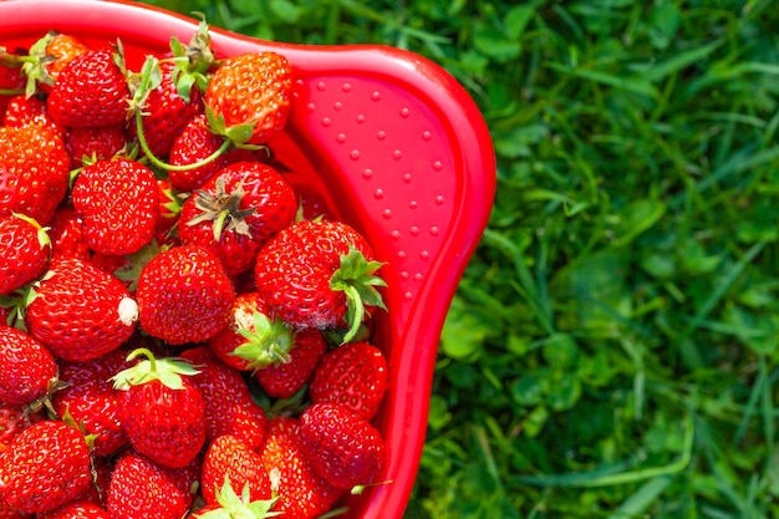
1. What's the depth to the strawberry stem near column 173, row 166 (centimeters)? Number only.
44.9
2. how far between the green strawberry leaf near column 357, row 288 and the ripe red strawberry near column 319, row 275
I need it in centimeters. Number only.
1.4
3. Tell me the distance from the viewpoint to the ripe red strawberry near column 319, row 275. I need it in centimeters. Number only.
43.2
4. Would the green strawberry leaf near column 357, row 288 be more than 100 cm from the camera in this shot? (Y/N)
N
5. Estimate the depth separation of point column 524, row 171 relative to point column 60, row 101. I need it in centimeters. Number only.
12.0
